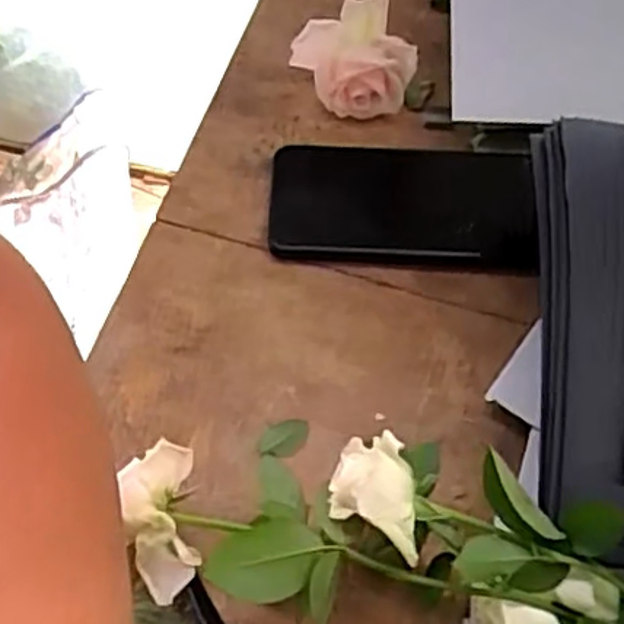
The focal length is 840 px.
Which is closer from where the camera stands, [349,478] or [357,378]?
[349,478]

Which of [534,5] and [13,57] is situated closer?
[534,5]

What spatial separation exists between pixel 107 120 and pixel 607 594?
1256 millimetres

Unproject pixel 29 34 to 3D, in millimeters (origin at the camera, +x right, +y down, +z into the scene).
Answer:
(-465, -458, 1387)

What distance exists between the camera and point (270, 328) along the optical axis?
445 mm

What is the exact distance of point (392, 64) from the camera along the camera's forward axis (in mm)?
496

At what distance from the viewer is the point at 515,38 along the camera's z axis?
642 millimetres

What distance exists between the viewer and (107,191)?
1.453 metres

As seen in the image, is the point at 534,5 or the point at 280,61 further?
the point at 534,5

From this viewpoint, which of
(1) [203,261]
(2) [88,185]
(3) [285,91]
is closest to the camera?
(1) [203,261]

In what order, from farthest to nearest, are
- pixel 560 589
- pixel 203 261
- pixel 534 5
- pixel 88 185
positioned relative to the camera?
pixel 88 185
pixel 534 5
pixel 203 261
pixel 560 589

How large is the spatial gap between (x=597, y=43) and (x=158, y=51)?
0.939 metres

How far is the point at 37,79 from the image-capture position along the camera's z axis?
146.8cm

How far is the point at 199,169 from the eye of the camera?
0.496m

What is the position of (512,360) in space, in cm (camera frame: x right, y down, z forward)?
(10.1, 2.5, 42.8)

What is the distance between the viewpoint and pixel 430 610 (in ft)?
1.244

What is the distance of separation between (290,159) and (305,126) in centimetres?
3.0

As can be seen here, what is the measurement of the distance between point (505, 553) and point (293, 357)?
0.510ft

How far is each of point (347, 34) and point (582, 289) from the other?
23.3 cm

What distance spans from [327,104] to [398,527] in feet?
0.910

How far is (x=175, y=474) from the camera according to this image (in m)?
0.363

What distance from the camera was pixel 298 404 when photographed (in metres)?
0.428

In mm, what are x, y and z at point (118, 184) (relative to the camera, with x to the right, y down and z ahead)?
(-340, -225, 1483)
